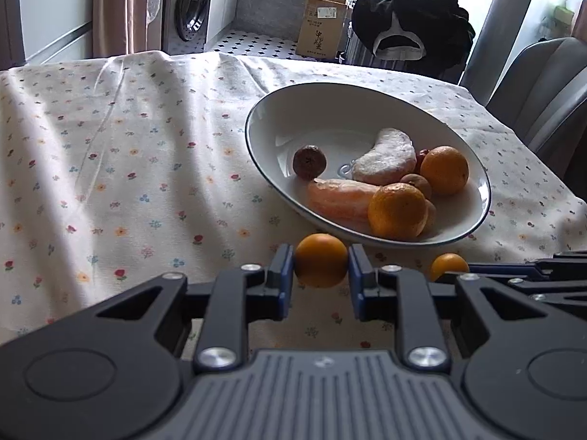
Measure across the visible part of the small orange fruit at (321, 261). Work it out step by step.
Actual size ~ 2.2 cm
Edge pixels: (321, 233), (321, 288)
Size in the image = 288 - 233 = 55 px
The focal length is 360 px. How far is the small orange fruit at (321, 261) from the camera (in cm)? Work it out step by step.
Distance = focal length * actual size / size in the image = 360 * 2.2 / 55 = 14.4 cm
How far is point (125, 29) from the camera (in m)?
0.98
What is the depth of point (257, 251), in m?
0.23
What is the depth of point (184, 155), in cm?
27.0
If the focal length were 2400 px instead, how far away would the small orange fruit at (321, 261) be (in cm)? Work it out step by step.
Distance = focal length * actual size / size in the image = 2400 * 2.2 / 55 = 96.0 cm
